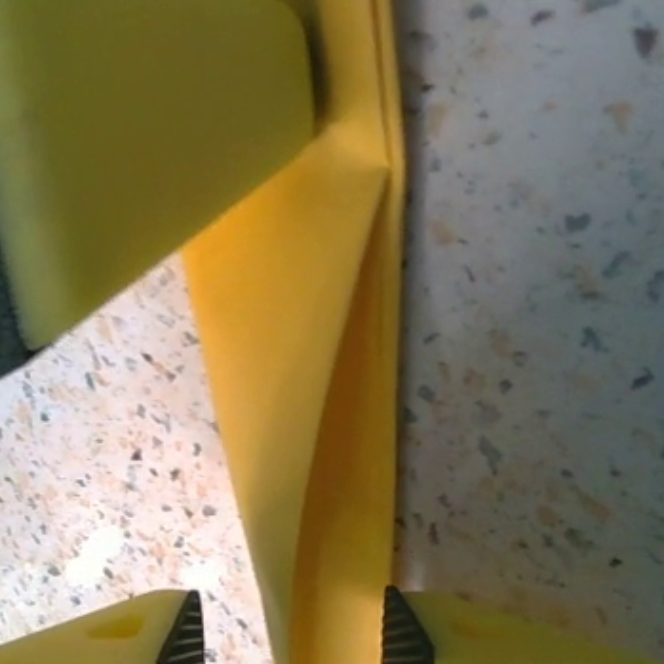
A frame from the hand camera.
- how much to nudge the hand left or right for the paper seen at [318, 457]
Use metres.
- right by 0.003 meters
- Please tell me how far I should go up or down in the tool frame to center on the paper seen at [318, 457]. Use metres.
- up by 0.017 meters
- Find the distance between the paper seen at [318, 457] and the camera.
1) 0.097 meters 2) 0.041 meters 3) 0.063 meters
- 1) 0.097 meters
